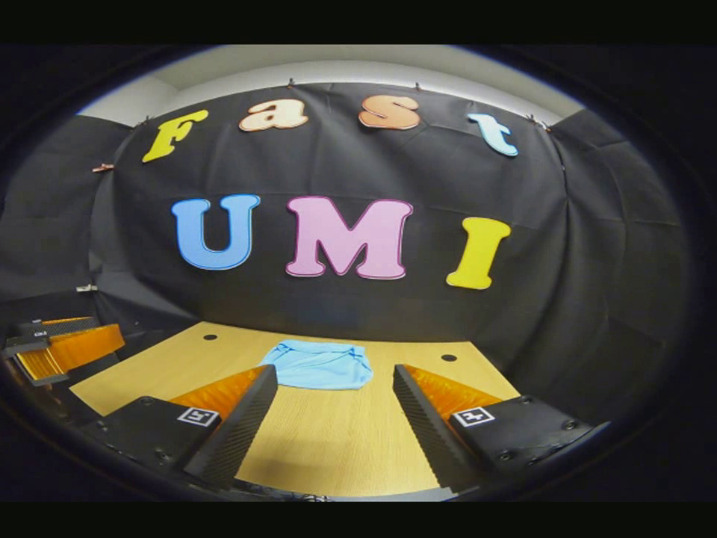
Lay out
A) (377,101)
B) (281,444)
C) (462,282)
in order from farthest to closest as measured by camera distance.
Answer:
(462,282)
(377,101)
(281,444)

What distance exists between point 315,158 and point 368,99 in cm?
29.8

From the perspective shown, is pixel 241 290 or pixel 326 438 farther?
pixel 241 290

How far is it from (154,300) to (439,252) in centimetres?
107.1

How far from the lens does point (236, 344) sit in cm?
69.2

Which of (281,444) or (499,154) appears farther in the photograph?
(499,154)

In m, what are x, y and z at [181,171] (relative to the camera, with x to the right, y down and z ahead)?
(-0.560, -0.369, 0.554)

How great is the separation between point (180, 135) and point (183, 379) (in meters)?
0.88

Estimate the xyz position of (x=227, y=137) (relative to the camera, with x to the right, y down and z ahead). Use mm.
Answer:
(-415, -501, 583)

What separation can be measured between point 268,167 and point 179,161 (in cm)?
31.9

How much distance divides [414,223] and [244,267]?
22.61 inches

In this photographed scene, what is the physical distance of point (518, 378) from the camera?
828 millimetres

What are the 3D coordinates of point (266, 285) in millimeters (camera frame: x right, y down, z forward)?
(-311, 64, 761)

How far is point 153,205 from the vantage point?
53.9cm

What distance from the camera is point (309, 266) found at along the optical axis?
29.28 inches

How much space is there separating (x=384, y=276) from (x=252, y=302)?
47.3cm

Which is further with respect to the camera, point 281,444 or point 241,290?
point 241,290

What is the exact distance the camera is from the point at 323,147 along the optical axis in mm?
630

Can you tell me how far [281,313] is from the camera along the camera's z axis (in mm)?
799

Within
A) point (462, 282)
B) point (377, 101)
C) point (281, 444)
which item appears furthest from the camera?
point (462, 282)

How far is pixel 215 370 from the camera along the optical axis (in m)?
0.54

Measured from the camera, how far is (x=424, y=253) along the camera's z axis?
73.9 cm

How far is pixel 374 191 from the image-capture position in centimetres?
67.3
